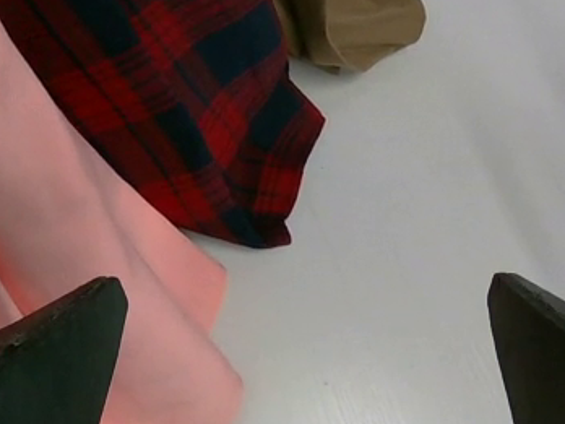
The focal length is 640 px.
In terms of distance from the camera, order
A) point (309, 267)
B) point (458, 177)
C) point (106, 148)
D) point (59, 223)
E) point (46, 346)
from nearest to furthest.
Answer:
point (46, 346)
point (59, 223)
point (106, 148)
point (309, 267)
point (458, 177)

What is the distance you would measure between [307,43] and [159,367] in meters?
0.258

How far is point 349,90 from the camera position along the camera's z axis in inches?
18.72

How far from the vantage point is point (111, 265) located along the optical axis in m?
0.211

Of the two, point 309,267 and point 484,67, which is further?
point 484,67

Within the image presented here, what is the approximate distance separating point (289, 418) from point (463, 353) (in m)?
0.127

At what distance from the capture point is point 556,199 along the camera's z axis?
486 millimetres

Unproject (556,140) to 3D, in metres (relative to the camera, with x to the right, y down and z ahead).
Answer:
(0.229, -0.060, 0.512)

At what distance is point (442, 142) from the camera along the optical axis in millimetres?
479

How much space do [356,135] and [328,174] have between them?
41mm

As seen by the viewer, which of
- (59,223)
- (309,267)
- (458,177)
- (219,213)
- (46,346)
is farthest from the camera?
(458,177)

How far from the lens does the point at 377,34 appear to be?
462mm

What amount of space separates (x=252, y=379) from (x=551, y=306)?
27.8 cm

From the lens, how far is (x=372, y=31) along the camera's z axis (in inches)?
18.04

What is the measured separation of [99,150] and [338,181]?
0.617 ft

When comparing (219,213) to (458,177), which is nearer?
(219,213)

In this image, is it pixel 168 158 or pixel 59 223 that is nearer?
pixel 59 223

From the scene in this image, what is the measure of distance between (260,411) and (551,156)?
0.315 metres

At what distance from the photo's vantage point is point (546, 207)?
1.574 feet

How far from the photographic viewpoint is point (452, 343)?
413 millimetres

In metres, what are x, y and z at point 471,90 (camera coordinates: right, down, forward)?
(0.157, -0.101, 0.510)

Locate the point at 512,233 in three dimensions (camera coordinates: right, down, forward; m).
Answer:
(0.172, 0.015, 0.461)

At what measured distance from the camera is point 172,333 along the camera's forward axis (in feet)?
0.865
